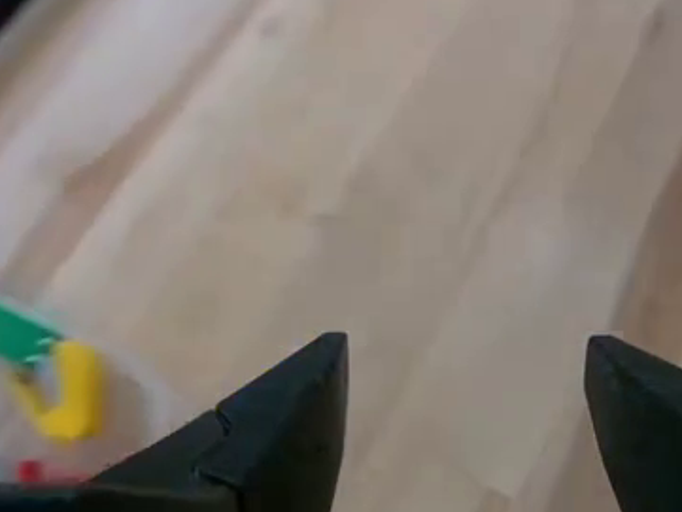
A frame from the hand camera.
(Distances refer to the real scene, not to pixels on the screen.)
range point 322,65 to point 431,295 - 5.0 inches
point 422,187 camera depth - 11.5 inches
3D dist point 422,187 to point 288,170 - 2.5 inches
